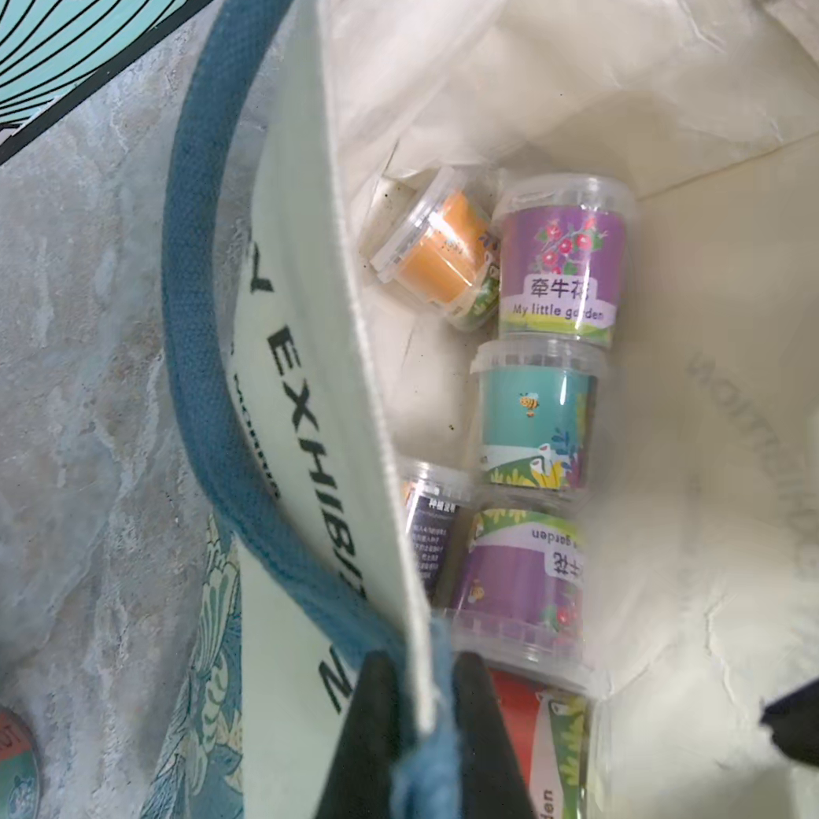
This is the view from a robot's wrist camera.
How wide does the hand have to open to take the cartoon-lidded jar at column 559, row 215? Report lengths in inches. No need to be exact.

Maybe 2 in.

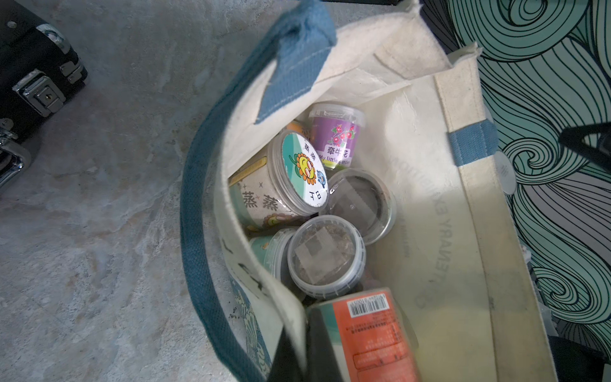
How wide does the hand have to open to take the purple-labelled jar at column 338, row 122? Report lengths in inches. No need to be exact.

Maybe 2 in.

